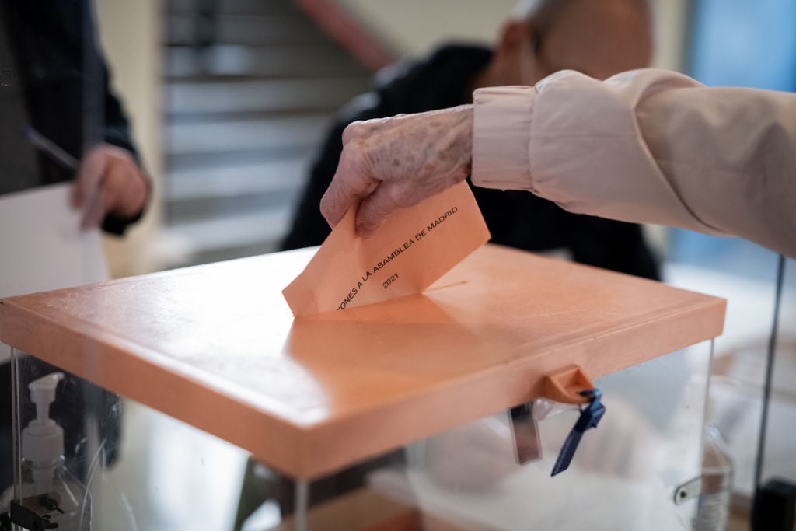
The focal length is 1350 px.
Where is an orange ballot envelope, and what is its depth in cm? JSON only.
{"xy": [390, 254], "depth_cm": 101.1}
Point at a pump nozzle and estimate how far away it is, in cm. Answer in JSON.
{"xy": [42, 425], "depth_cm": 96.9}
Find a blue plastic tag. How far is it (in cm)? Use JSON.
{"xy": [579, 428], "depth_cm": 91.7}
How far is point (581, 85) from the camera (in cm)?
92.1
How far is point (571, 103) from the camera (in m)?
0.92
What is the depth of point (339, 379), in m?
0.83
